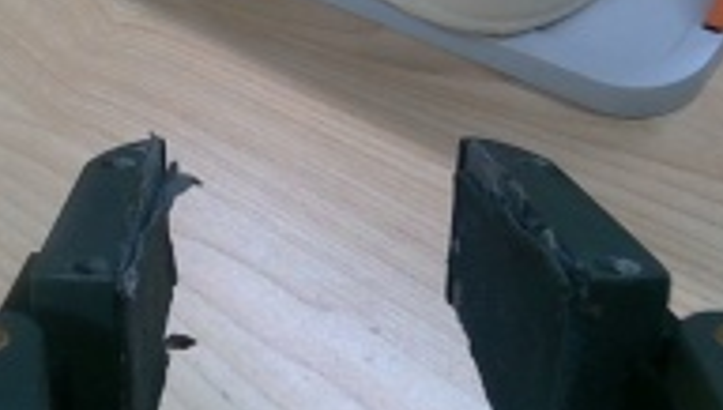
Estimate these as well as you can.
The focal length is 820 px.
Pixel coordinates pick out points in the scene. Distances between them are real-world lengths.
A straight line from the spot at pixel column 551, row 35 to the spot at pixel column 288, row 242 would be 9.7 cm long.
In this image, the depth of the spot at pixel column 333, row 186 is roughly 23.9 cm.
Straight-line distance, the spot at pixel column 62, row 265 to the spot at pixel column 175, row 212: 17.1 cm.
